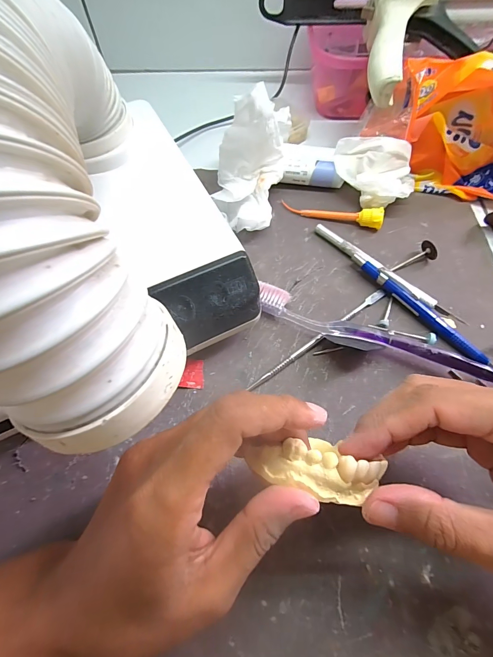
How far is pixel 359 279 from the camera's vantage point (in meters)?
0.267

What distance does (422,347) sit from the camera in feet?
0.726

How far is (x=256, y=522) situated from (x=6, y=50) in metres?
0.167

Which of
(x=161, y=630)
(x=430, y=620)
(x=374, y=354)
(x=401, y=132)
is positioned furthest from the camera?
(x=401, y=132)

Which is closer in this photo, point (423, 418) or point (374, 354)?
point (423, 418)

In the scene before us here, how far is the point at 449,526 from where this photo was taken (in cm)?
12.2

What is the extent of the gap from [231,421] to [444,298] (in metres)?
0.225

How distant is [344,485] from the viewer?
139 mm

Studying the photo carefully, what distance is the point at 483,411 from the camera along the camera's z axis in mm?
128

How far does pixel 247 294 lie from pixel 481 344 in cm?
18.1

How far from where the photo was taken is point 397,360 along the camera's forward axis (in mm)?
237

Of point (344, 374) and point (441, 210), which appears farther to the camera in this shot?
point (441, 210)

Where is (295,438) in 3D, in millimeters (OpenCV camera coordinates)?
(23, 51, 151)

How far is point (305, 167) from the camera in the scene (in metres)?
0.299

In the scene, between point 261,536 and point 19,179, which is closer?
point 19,179

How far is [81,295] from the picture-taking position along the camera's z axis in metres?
0.085

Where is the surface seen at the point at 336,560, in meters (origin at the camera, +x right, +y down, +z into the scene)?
(0.051, 0.130, 0.183)

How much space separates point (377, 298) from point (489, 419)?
0.470 ft

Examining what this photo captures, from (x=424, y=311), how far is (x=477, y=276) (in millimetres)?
68

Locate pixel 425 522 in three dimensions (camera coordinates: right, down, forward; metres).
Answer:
(0.069, 0.074, 0.125)

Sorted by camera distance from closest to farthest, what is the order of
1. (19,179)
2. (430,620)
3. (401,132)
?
(19,179)
(430,620)
(401,132)

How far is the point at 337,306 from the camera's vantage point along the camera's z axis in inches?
10.13

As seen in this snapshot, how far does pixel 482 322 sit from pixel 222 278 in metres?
0.203
